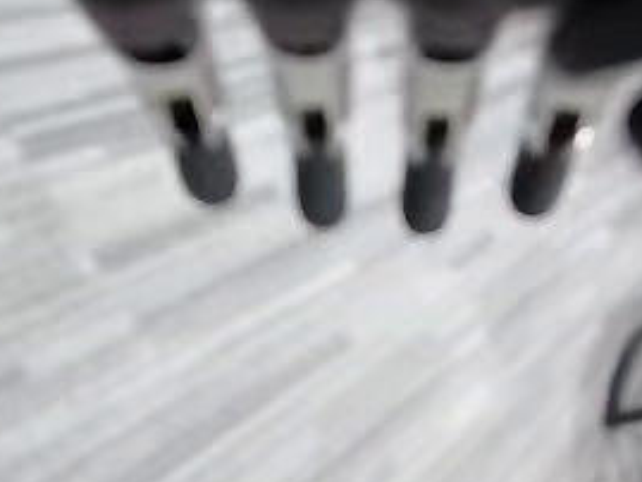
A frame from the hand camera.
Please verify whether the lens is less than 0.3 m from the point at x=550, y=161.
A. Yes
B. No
A
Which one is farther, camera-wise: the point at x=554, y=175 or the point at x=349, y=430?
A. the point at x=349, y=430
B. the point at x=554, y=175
A
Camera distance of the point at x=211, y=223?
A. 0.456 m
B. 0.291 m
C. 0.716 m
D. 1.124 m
C
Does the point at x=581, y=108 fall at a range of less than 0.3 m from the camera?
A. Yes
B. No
A
